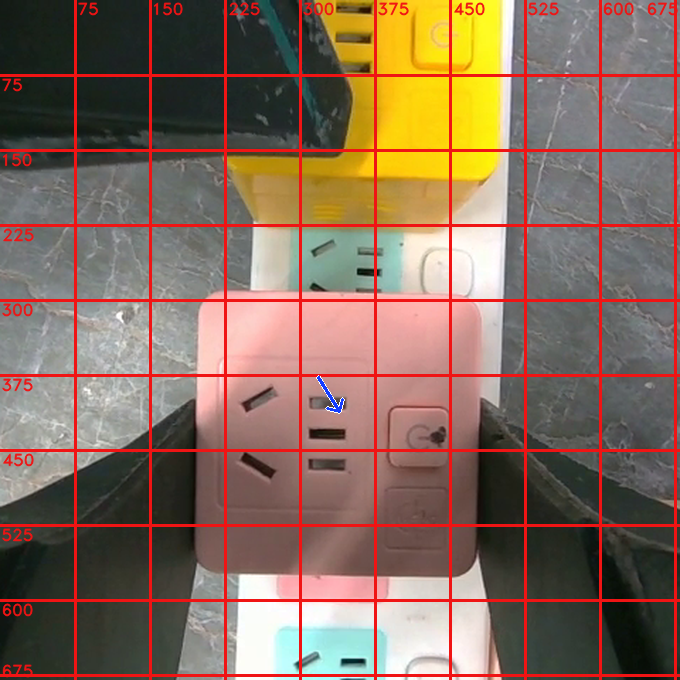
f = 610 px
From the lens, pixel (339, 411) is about 13 cm away.
